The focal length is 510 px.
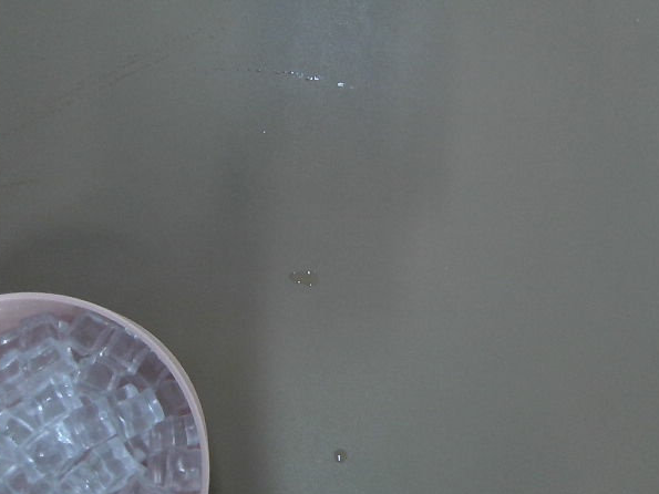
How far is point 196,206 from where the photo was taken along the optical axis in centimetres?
38.8

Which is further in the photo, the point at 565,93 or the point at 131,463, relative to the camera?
the point at 565,93

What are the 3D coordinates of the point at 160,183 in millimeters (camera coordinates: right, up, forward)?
(-128, 48, 388)

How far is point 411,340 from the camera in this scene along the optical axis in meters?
0.387

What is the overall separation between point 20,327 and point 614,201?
17.07 inches

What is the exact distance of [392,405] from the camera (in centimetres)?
38.3

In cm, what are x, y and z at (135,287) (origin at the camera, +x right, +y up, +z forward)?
(-14.3, -3.0, 38.3)

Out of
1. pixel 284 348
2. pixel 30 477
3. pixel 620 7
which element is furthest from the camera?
pixel 620 7

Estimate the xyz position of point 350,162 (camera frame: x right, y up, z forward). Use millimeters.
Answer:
(16, 66, 394)

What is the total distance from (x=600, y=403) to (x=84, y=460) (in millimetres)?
363

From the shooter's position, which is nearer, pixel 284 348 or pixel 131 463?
pixel 131 463

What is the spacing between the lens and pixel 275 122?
0.394 meters

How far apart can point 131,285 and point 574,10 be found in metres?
0.411

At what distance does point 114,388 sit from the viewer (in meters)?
0.321

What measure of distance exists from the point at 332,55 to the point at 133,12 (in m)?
0.158

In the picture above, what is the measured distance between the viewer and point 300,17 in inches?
15.77

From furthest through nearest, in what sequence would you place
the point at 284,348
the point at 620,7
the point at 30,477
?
the point at 620,7 > the point at 284,348 > the point at 30,477

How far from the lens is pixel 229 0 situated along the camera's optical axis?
39.9 cm

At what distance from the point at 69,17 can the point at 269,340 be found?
0.958 ft

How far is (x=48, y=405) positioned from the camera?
0.317m

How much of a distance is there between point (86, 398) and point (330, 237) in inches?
7.63

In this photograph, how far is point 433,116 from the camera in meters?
0.399

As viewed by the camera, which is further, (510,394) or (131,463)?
(510,394)
